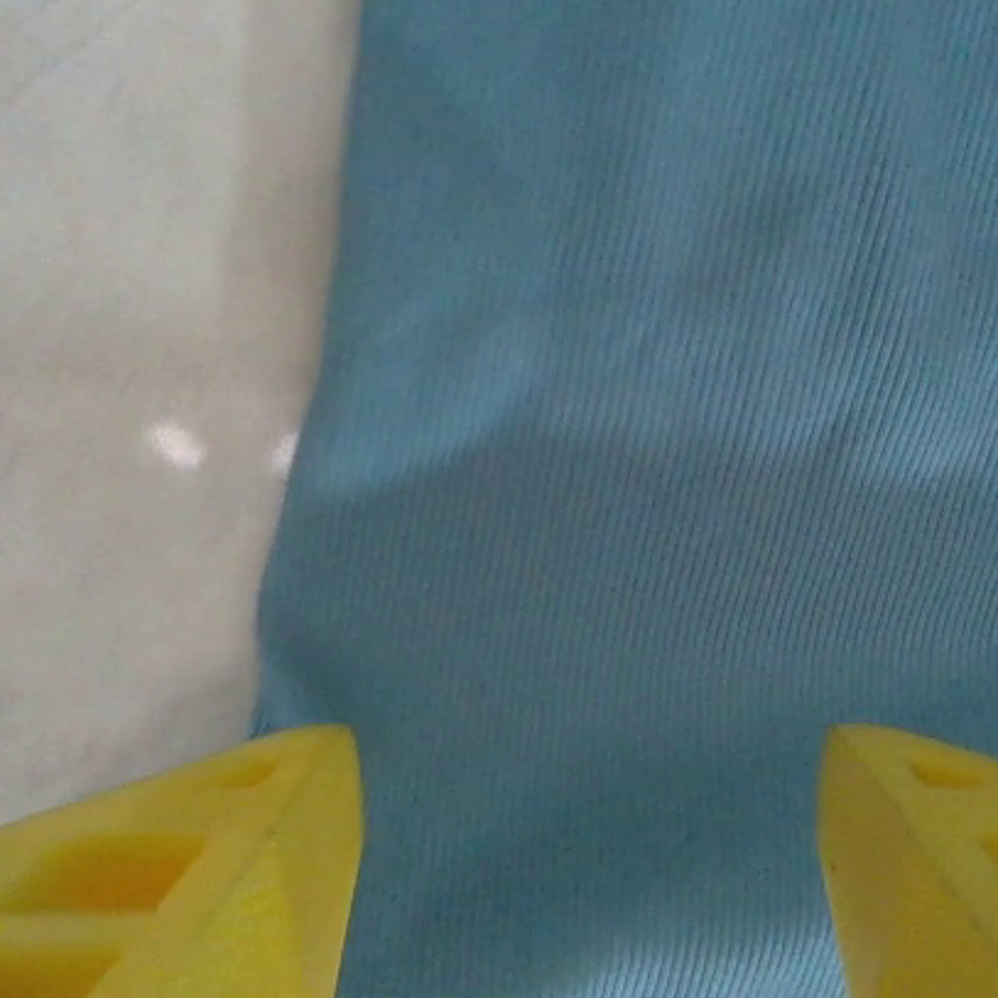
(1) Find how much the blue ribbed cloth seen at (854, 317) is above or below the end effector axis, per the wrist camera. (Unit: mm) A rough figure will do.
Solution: 24 millimetres up
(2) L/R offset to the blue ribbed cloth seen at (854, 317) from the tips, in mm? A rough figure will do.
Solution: 39 millimetres right
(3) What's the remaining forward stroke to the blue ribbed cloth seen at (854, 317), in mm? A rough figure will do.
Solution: roughly 62 millimetres
